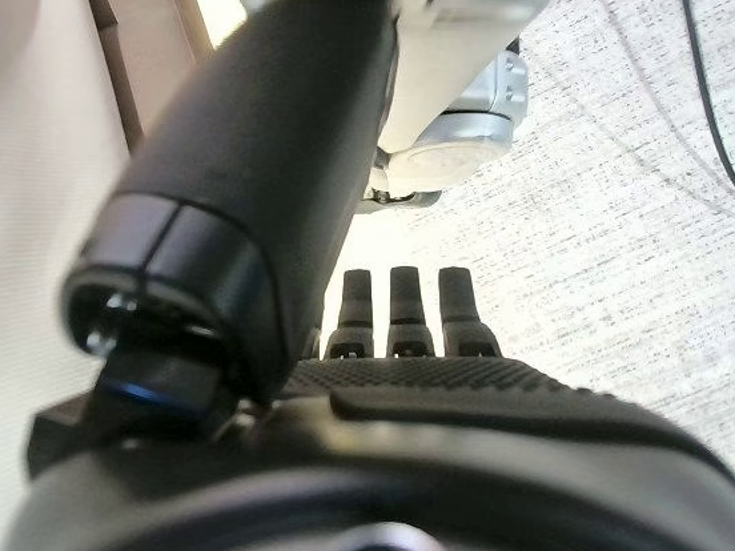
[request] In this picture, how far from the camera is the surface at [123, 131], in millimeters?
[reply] Approx. 383 millimeters.
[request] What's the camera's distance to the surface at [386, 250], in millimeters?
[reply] Approx. 648 millimeters.
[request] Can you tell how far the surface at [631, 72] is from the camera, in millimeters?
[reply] Approx. 586 millimeters.
